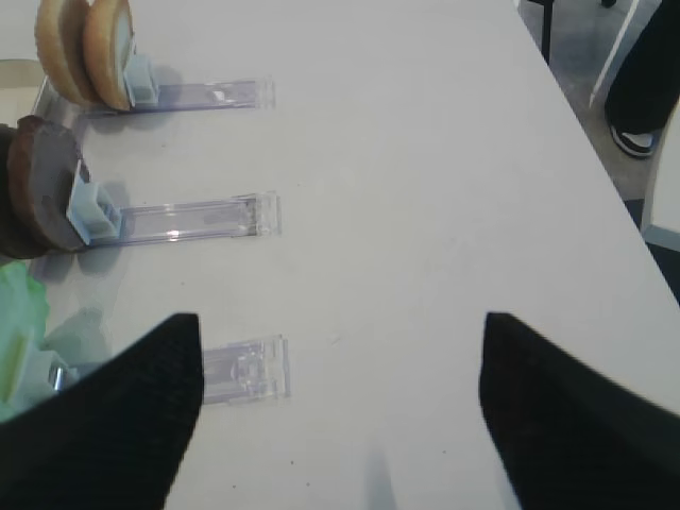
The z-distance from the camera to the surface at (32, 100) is 47.7 cm.
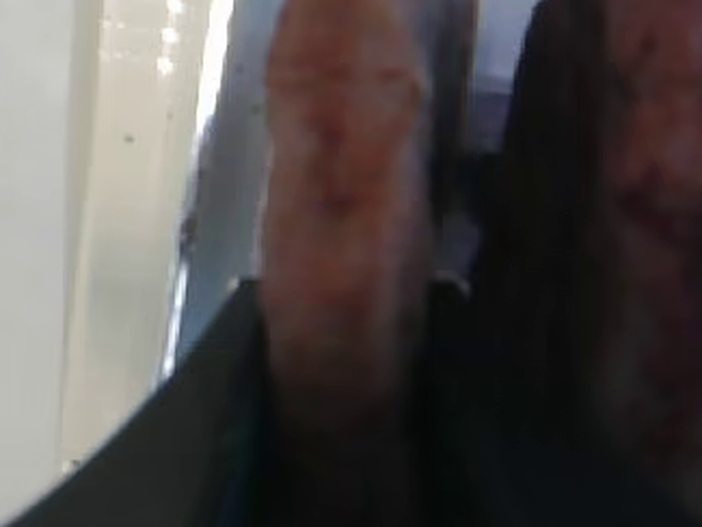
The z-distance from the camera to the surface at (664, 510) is 7.6 cm.
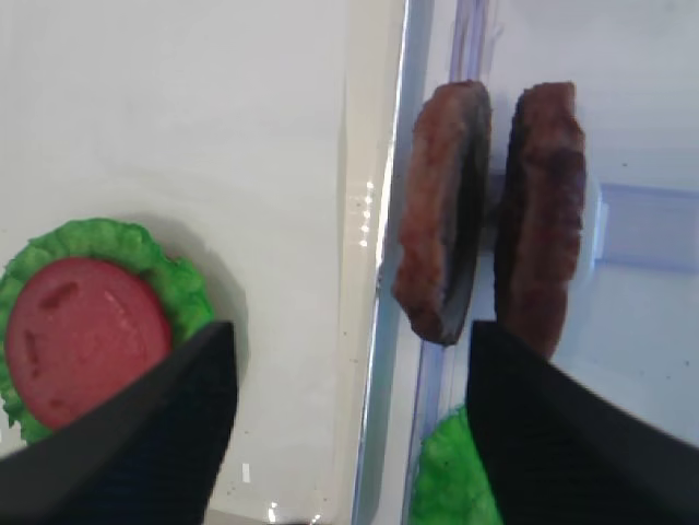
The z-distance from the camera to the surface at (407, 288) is 15.2 cm.
